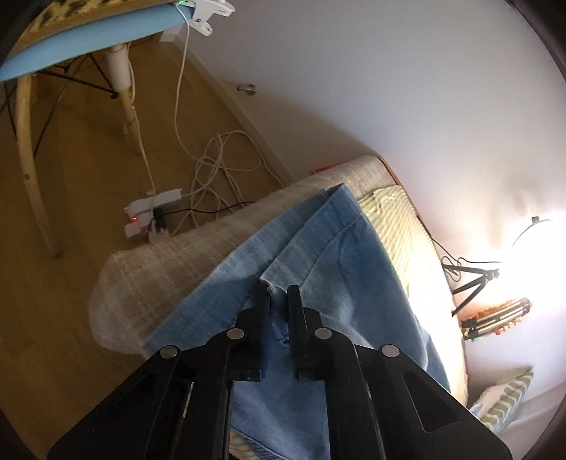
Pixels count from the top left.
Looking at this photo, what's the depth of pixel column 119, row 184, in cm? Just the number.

44

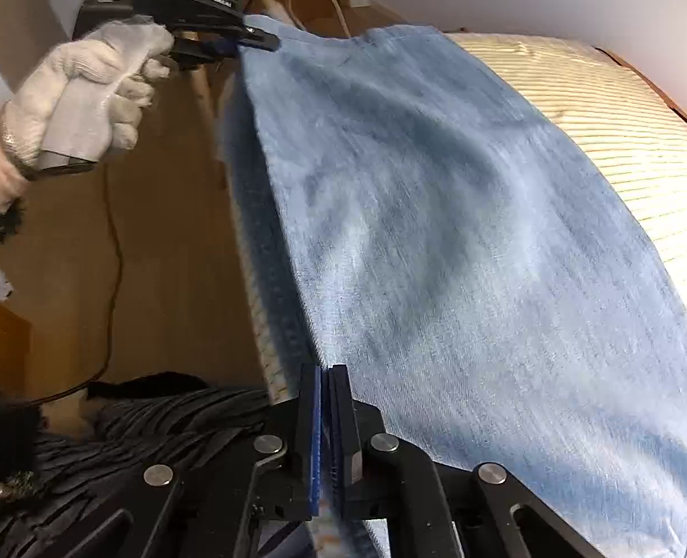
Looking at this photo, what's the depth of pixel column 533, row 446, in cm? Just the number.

14

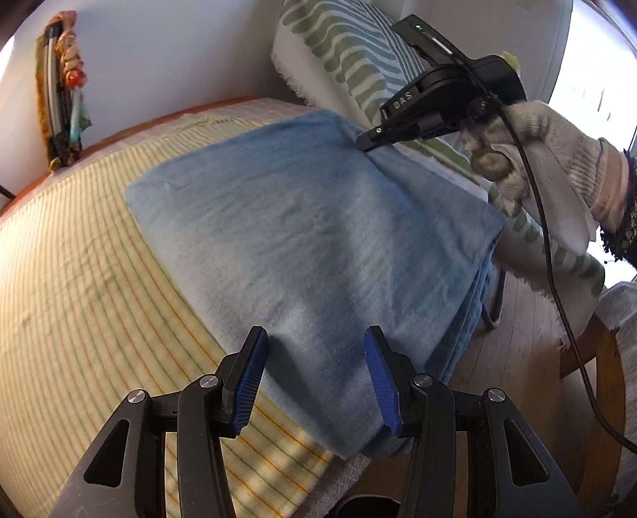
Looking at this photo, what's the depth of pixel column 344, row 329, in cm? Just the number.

13

